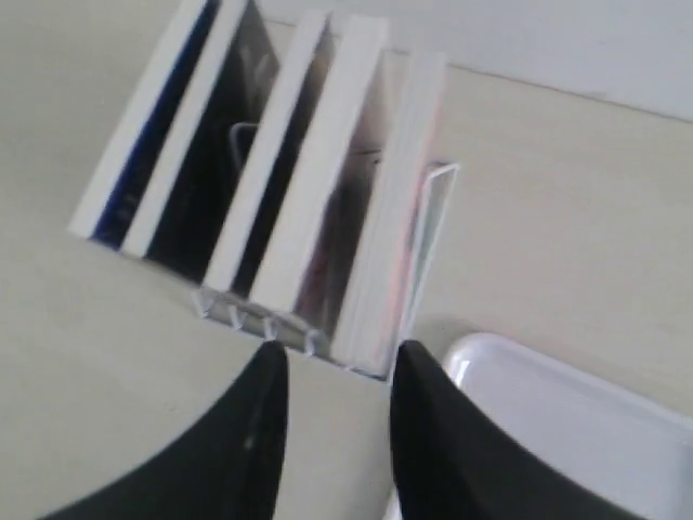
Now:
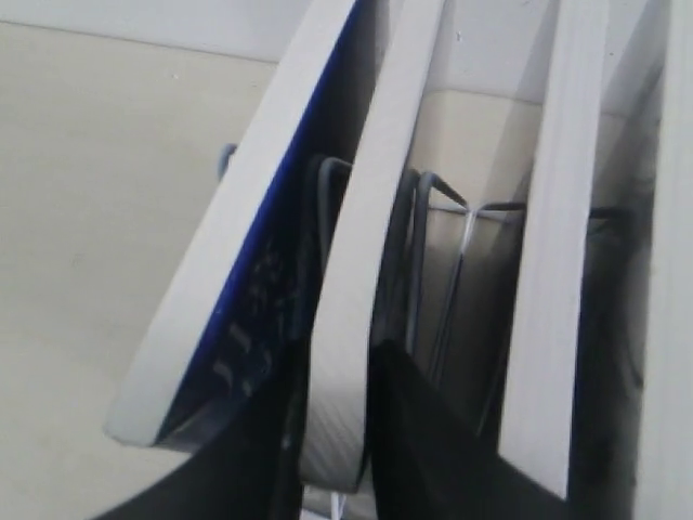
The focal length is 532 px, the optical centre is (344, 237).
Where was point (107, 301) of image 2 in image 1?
[83, 191]
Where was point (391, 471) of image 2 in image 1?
on the gripper
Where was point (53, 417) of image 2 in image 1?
[47, 268]
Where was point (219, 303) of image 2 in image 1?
[118, 190]
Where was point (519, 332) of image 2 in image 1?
[239, 208]
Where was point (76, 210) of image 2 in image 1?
[58, 120]
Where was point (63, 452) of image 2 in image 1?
[55, 290]
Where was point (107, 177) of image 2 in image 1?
[82, 95]
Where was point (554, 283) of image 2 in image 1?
[258, 189]
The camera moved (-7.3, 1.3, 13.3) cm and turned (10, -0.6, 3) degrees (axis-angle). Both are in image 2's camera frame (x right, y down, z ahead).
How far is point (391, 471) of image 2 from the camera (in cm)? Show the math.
Same point in image 1: it moves with the camera, so can't triangulate
Depth ≈ 8.7 cm
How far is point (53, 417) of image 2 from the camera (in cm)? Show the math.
Same point in image 1: (47, 268)
Lens distortion: small
Without the rotation = (47, 268) rotated by (-10, 0.6, -3) degrees = (50, 379)
Parallax in y = 379 − 417 = -38 px
Pixels from centre = 379 − 237 = 142 px
Depth = (focal length × move down − pixels from centre × move ahead) / parallax = (532 × 1.3 − 142 × 13.3) / (-38) = (691.6 − 1888.6) / (-38) = -1197 / (-38) = 31.5 cm
